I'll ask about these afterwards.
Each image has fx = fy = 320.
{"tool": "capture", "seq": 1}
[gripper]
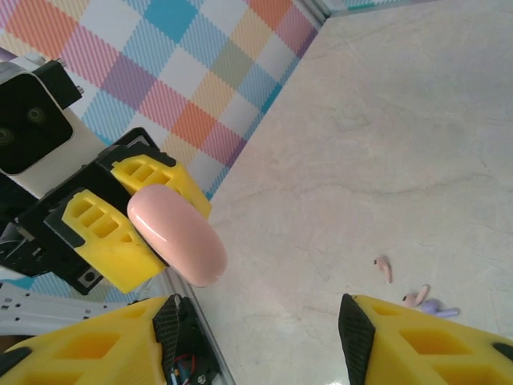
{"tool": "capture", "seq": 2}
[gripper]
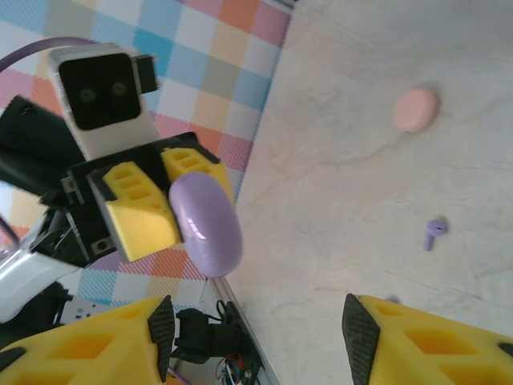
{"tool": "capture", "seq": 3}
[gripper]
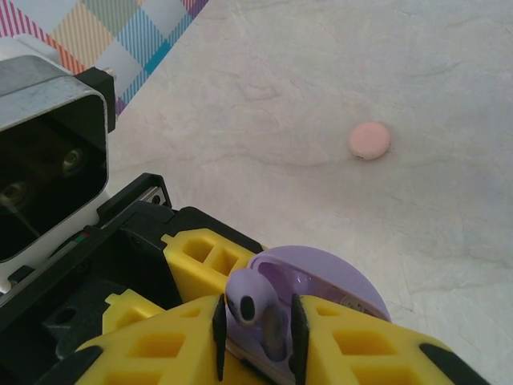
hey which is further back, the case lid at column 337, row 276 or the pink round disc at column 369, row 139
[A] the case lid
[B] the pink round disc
[B] the pink round disc
